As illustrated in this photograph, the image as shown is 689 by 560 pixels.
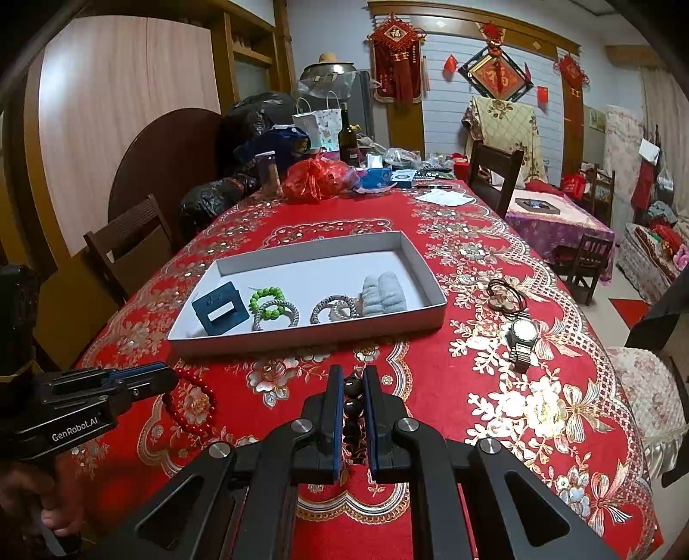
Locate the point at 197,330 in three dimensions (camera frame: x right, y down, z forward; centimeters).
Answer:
(-21.3, 3.5, 33.6)

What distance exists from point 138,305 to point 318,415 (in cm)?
53.9

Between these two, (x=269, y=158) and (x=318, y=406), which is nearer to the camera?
(x=318, y=406)

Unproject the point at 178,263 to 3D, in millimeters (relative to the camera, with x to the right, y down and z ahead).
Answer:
(-414, -105, 553)

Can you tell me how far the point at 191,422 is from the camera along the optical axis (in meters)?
0.221

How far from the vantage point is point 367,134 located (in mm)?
1733

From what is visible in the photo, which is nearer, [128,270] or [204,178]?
[128,270]

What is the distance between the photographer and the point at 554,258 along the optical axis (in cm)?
144.4

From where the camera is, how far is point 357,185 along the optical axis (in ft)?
2.433

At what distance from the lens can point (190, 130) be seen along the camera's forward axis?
104.4 cm

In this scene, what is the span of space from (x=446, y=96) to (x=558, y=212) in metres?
1.645

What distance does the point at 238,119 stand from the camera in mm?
1109

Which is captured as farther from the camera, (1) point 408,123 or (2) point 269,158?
(1) point 408,123

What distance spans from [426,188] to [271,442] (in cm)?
88.8

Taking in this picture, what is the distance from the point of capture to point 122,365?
0.956 feet

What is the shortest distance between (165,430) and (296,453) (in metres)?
0.245

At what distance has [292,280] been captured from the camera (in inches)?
15.96

